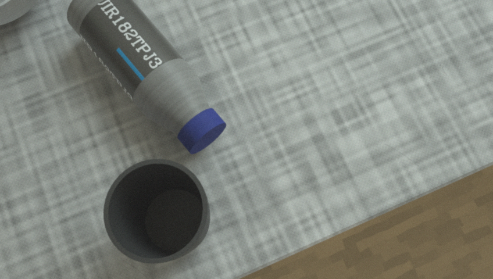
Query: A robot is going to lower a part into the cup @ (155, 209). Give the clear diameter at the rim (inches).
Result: 1.9 in.
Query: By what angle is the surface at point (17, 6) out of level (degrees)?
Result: 83 degrees.
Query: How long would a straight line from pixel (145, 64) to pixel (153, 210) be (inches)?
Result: 3.8 in.
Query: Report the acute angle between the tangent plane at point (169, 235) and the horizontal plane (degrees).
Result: 0 degrees.
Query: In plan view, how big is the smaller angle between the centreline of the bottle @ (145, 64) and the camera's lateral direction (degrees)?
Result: 50 degrees.
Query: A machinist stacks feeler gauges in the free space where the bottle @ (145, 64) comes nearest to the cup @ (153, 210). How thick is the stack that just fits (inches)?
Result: 0.7 in.
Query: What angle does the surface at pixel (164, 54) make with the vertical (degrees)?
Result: 59 degrees.
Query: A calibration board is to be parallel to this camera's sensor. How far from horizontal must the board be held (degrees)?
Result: 14 degrees.
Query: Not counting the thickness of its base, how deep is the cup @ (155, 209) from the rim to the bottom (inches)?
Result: 2.8 in.
